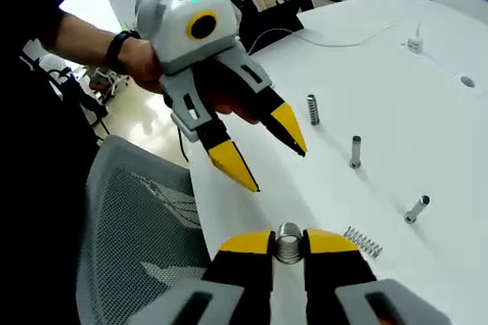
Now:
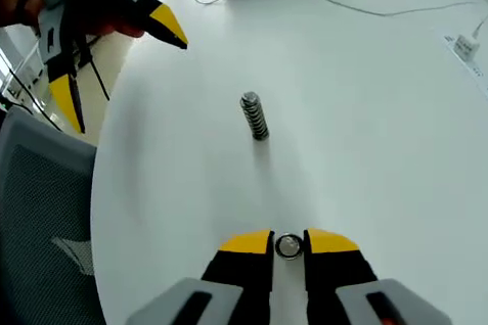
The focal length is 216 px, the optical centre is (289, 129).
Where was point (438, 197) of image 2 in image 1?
[421, 124]
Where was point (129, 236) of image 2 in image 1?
[245, 206]
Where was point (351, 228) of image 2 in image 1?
[380, 148]
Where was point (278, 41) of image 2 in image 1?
[301, 77]
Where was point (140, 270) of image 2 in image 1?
[261, 223]
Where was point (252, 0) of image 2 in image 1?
[268, 56]
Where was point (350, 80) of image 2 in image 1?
[351, 86]
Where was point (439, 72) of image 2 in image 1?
[401, 66]
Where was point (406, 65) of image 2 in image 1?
[380, 69]
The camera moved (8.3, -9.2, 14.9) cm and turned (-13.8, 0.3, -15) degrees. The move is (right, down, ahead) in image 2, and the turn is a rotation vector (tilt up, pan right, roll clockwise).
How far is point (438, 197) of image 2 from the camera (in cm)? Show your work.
Same point in image 1: (421, 124)
Lens distortion: too large to triangulate
Depth ~ 16.3 cm
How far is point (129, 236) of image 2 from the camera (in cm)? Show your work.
Same point in image 1: (245, 206)
Lens distortion: too large to triangulate
Depth ~ 15.5 cm
